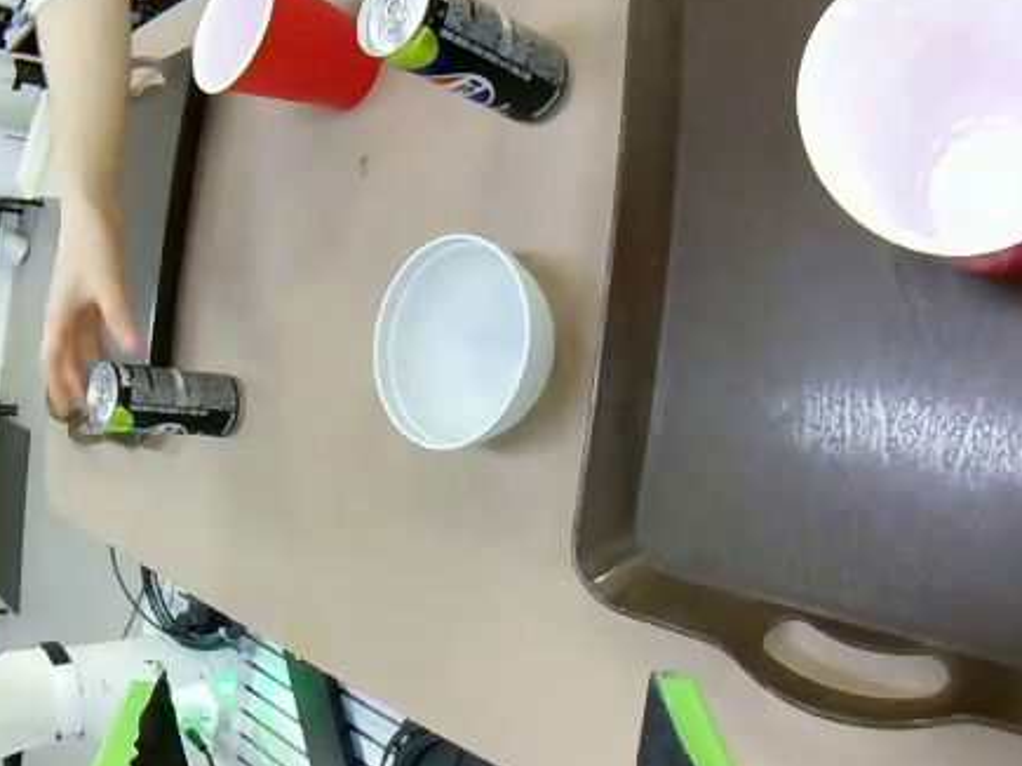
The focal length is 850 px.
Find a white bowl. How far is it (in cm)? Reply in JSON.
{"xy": [464, 353], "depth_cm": 48.7}
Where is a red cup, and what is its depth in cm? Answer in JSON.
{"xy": [271, 41], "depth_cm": 48.6}
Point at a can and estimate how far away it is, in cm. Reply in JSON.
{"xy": [426, 24], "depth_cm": 36.5}
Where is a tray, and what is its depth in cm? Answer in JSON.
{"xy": [875, 445], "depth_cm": 31.5}
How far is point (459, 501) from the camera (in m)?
0.496
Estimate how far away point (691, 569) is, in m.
0.380
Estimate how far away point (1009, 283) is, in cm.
27.0
